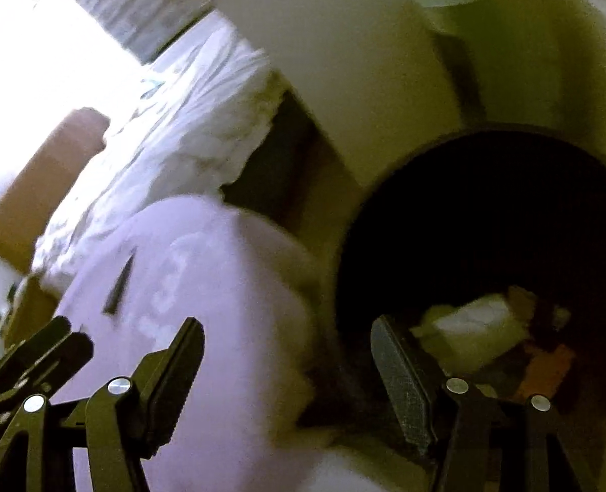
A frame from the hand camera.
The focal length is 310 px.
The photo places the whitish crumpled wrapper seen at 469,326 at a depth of 34.6 cm.
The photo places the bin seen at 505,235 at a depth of 31.4 cm.
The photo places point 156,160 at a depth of 75.8 cm.
